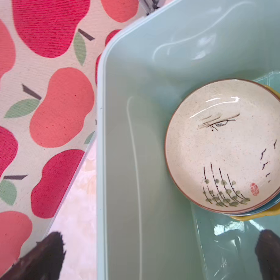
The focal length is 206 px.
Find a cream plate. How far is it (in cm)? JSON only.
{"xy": [231, 147], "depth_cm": 30.2}
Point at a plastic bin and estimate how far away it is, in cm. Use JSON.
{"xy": [117, 140], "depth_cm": 24.0}
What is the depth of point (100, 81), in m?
0.257
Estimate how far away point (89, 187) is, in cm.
47.2
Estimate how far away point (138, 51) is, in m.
0.287
